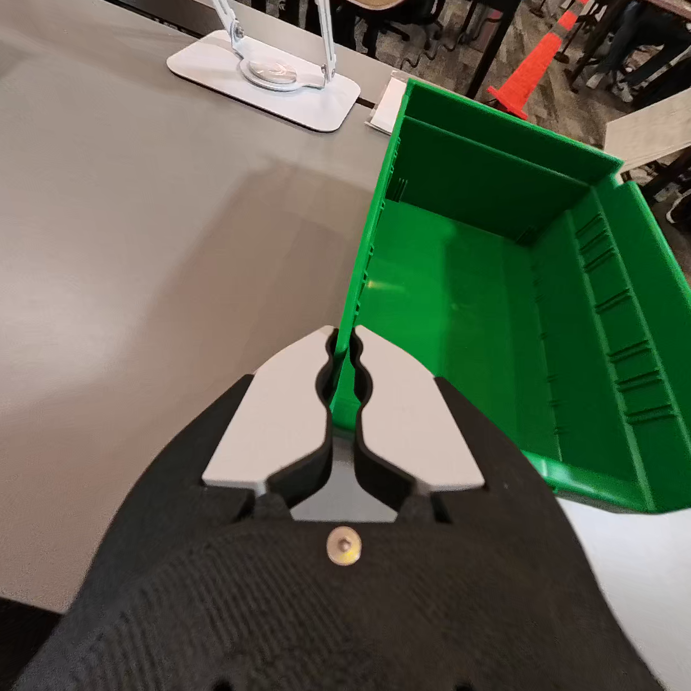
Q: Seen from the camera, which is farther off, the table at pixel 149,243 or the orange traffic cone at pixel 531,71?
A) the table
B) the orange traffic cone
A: B) the orange traffic cone
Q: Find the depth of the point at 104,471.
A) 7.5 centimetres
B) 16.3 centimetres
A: B) 16.3 centimetres
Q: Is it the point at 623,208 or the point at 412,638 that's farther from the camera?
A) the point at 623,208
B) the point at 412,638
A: A) the point at 623,208
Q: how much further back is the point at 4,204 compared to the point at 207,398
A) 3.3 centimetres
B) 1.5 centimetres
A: A) 3.3 centimetres
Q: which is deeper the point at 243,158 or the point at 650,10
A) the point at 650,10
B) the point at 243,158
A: A) the point at 650,10
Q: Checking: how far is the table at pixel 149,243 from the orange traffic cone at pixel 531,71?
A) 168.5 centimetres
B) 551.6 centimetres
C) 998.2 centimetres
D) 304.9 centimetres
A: D) 304.9 centimetres
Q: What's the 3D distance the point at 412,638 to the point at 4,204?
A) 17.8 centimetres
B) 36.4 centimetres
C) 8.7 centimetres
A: B) 36.4 centimetres
